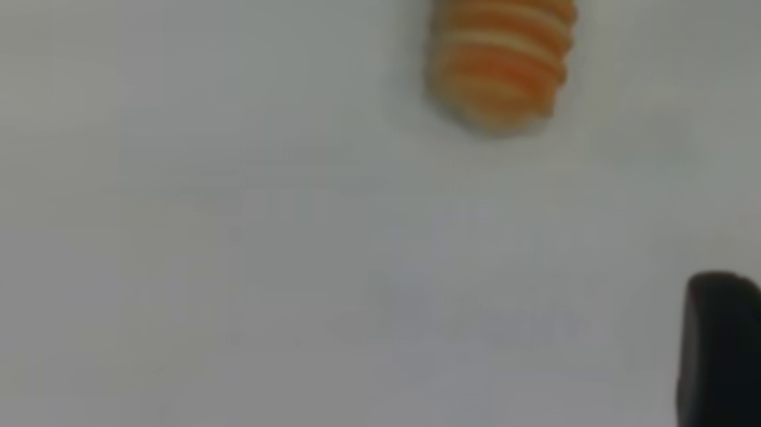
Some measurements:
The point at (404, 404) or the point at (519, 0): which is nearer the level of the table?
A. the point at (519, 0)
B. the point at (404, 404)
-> B
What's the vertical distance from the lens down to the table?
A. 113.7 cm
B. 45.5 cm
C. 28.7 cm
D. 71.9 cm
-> B
